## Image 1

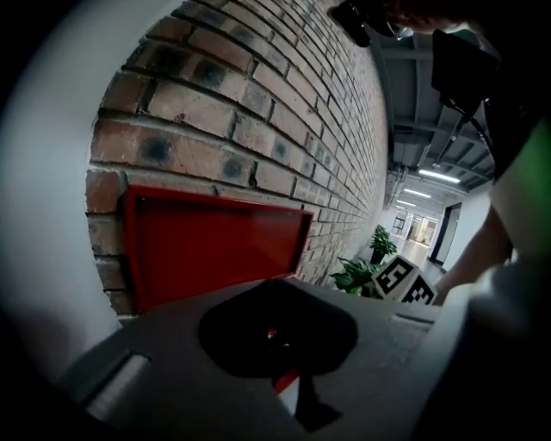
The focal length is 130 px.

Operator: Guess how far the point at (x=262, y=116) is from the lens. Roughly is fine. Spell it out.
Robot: Nineteen centimetres.
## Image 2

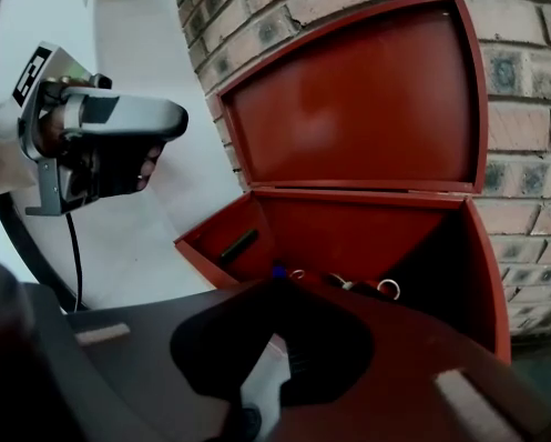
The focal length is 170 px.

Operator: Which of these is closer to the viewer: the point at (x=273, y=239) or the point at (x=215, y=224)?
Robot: The point at (x=215, y=224).
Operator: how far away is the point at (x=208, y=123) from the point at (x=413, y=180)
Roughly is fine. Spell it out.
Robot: Thirty-eight centimetres.
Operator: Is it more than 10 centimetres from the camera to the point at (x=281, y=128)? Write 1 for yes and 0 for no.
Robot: 1
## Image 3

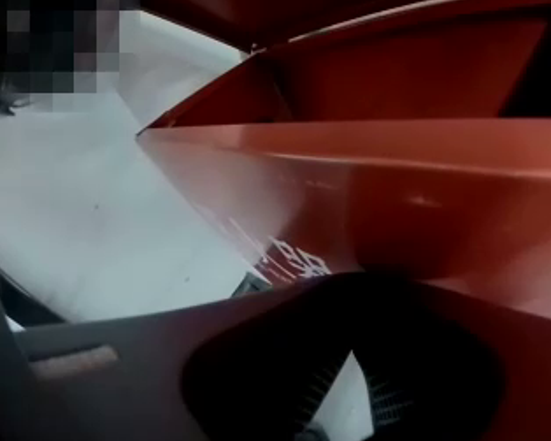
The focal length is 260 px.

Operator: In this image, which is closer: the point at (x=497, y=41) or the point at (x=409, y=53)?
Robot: The point at (x=497, y=41).
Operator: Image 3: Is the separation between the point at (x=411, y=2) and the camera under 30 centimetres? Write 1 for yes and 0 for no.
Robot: 1
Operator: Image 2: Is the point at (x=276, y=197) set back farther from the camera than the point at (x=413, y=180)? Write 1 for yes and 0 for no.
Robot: 1
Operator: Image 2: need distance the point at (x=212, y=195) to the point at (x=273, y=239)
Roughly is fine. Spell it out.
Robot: Seventeen centimetres.
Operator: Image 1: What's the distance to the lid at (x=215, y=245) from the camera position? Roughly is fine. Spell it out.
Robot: Twenty centimetres.
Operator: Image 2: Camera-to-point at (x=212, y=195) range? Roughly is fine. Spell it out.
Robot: Thirty-six centimetres.
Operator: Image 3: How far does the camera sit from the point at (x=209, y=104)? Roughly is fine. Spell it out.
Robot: Twenty-eight centimetres.
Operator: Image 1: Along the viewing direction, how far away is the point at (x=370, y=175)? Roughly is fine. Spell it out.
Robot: Ninety-nine centimetres.
